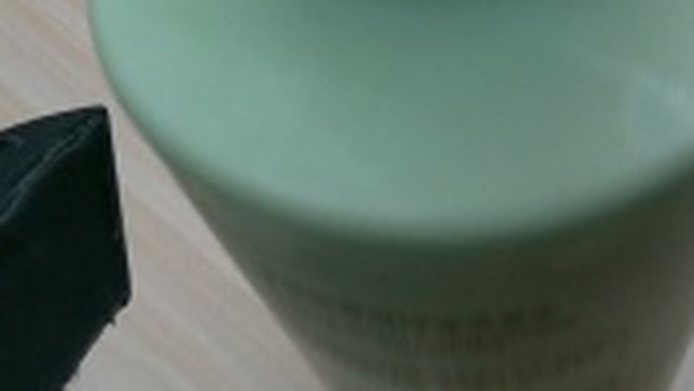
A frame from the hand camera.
the bottle at (480, 125) observed depth - 0.079 meters
lens-to-spot at pixel (173, 389) distance - 0.267 meters
depth of the spot at pixel (149, 365) - 0.271 meters
lens-to-spot at pixel (568, 221) distance - 0.077 meters
d(the spot at pixel (149, 365), the bottle at (480, 125)) - 0.211 meters
the spot at pixel (277, 361) observed depth - 0.264 meters
